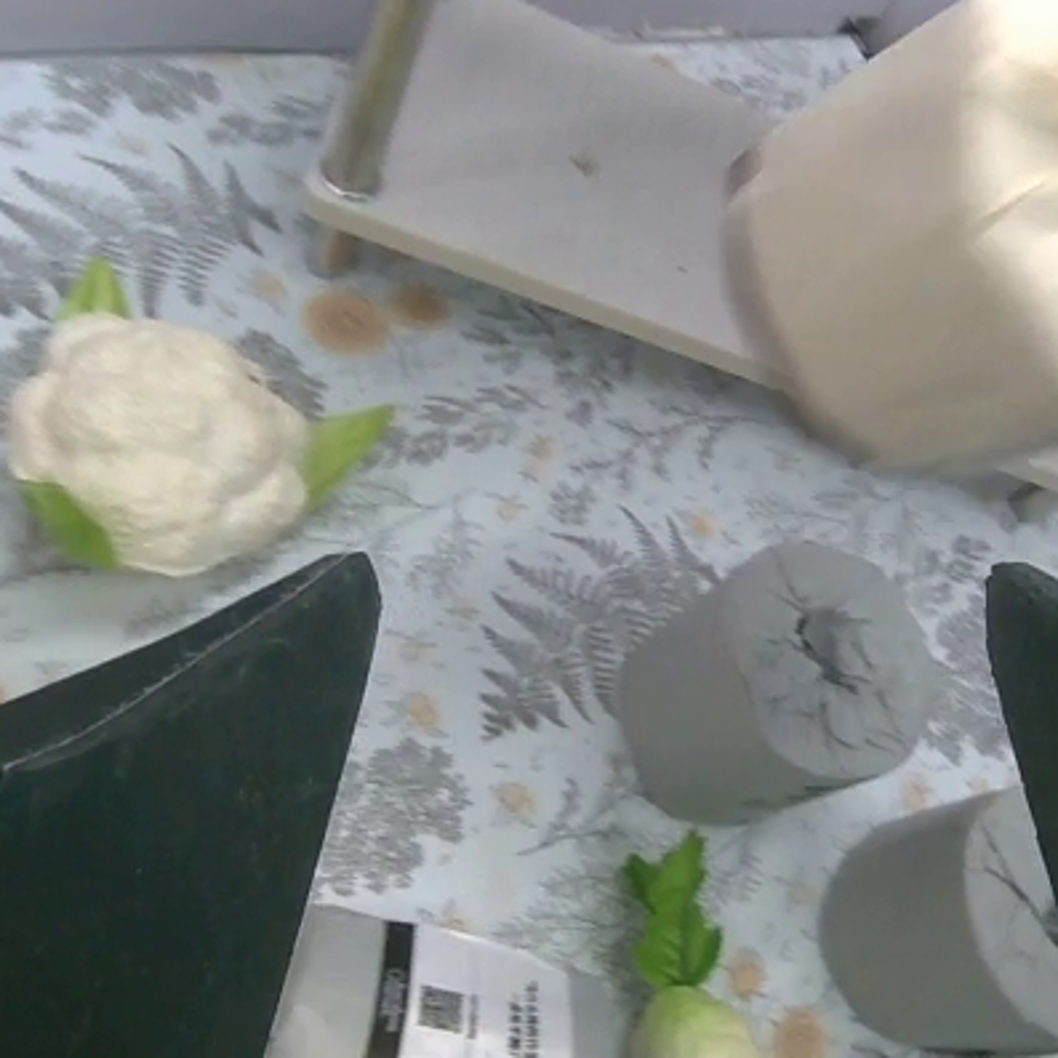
A gripper closing on the grey paper towel roll at pixel x=790, y=688 needs an opening of about 9.5cm.
The real-world length of the grey paper towel roll at pixel x=790, y=688 comes to approximately 14.4cm.
From the lens, the grey paper towel roll at pixel x=790, y=688 is about 41.9cm away.
